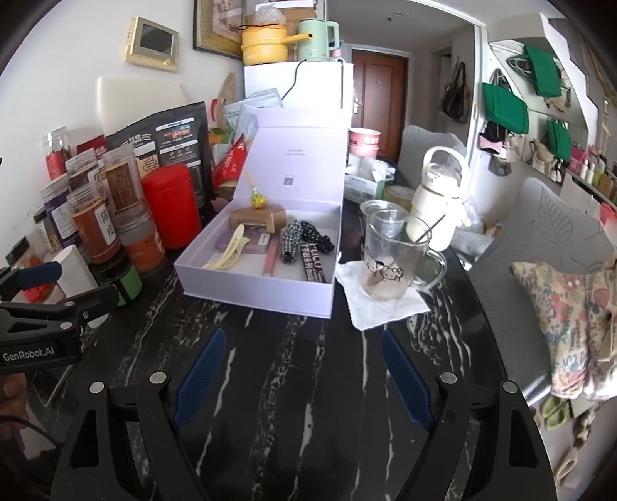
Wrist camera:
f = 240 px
From where the picture was taken, the gold box at (257, 219) is about 41 centimetres away.
The photo places the red canister at (172, 204) at a depth of 37 centimetres.
Of the open lavender box at (247, 293) and the pink lip gloss tube at (271, 258), the camera is farther from the pink lip gloss tube.
In the real scene, the red canister at (172, 204) and the cream hair clip at (230, 247) are separated by 14 centimetres, point to point.
Comparing the black marble table at (293, 370) and pixel (346, 431), the smaller distance from the camera belongs to pixel (346, 431).
The black tube at (314, 266) is at a depth of 35 centimetres.
